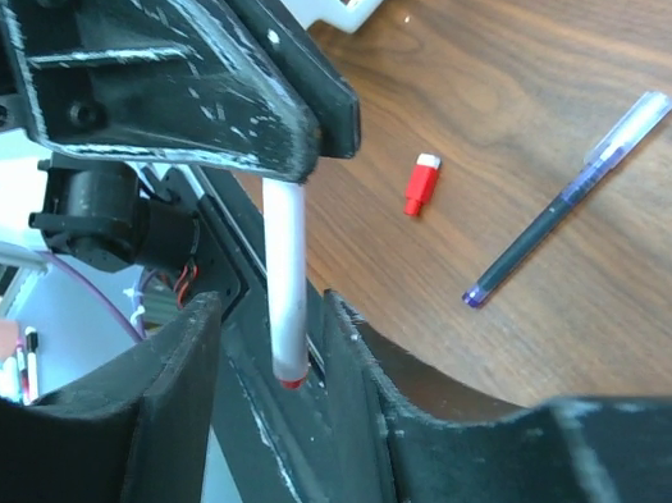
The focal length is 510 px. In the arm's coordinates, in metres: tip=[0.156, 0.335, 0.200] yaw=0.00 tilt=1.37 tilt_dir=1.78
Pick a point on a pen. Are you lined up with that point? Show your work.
Pen: pixel (650, 109)
Going straight down, the gripper lands at: (511, 372)
Error right in the picture ≈ 0.094 m
Error up in the picture ≈ 0.116 m
Picture right, in the arm's axes = (cos(yaw), sin(yaw)) = (cos(0.00), sin(0.00)) = (1.000, 0.000)
Picture up, in the arm's axes = (-sin(yaw), cos(yaw)) = (0.000, 1.000)
Move = error right * picture right + error up * picture up = 0.094 * (1.000, 0.000) + 0.116 * (0.000, 1.000) = (0.094, 0.116) m
New position = tip + move = (0.156, 0.335) + (0.094, 0.116) = (0.250, 0.451) m
Length of the move = sqrt(0.094^2 + 0.116^2) = 0.149 m
Lined up (within 0.02 m)? 0.149 >= 0.02, so no
